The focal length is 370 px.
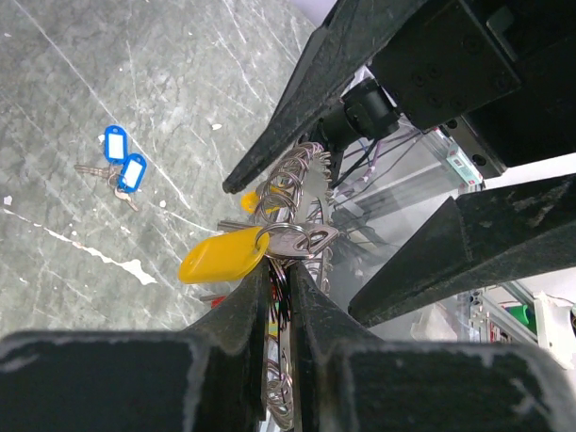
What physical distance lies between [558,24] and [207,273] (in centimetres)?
13.0

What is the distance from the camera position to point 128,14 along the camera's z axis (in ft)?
1.537

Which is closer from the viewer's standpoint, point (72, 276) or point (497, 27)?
point (497, 27)

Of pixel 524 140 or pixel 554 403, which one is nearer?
pixel 554 403

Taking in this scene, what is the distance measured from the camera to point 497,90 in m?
0.120

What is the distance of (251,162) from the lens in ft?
0.381

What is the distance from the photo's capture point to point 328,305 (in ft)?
0.318

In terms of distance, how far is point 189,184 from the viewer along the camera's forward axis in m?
0.447

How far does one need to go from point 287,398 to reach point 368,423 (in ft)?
0.476

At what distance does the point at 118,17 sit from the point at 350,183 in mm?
437

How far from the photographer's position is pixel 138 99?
0.439m

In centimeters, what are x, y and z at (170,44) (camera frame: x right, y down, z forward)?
(-15.9, -23.1, 49.5)

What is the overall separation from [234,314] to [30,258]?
319 millimetres

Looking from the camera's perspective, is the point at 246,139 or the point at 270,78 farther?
the point at 270,78

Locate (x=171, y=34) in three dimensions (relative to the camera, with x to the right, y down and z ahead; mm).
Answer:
(-160, -248, 502)

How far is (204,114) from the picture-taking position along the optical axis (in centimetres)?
49.4

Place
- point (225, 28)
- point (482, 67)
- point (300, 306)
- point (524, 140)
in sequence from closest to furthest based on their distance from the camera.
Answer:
point (300, 306), point (482, 67), point (524, 140), point (225, 28)

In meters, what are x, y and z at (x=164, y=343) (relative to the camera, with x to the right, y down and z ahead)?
(-0.012, 0.012, 0.034)

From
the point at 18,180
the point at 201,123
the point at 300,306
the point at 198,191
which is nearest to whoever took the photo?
the point at 300,306

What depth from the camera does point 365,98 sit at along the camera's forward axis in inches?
20.57

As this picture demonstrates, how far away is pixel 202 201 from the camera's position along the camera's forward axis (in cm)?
45.0

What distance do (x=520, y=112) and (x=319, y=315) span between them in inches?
4.26

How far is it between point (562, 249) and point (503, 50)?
0.200 feet
